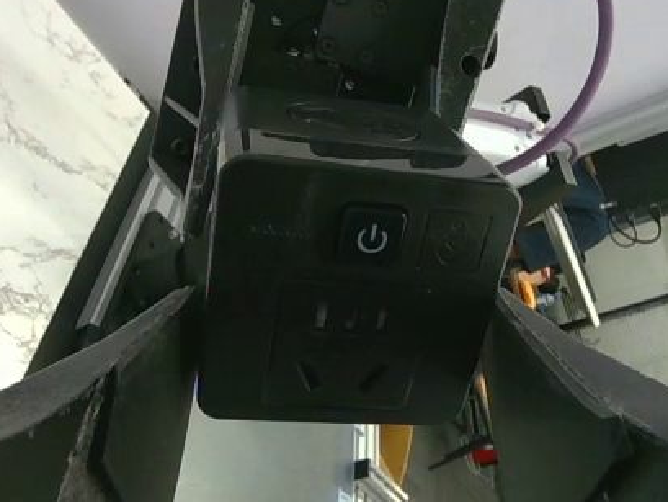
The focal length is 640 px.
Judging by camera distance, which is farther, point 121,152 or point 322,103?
point 121,152

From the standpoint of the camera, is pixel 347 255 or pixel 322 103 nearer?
pixel 347 255

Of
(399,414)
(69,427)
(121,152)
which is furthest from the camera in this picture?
(121,152)

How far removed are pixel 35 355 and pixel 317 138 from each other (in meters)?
0.489

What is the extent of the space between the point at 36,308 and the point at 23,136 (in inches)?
6.55

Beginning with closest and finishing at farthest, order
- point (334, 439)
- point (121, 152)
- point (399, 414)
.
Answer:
point (399, 414)
point (121, 152)
point (334, 439)

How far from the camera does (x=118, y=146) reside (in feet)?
2.367

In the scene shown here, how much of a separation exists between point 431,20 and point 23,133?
493 mm

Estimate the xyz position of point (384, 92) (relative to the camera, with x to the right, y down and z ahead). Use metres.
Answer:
(0.020, -0.061, 0.245)

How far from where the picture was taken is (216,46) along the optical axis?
0.186 m

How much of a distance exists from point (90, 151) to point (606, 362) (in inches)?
26.14

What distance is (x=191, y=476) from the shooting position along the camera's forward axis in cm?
65.8

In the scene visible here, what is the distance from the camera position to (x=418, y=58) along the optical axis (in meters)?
0.235

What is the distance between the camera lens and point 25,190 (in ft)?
1.901

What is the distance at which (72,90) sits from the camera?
678 mm

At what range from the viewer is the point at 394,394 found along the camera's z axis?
0.449 feet

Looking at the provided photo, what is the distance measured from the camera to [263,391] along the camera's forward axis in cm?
13.3

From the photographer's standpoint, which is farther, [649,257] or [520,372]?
[649,257]

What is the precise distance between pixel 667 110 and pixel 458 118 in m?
0.749

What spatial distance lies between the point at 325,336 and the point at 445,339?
25 millimetres

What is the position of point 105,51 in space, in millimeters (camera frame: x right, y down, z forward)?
(-292, -254, 806)

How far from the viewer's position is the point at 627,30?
768 millimetres

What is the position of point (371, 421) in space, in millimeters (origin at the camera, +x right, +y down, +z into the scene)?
(8, 36, 140)
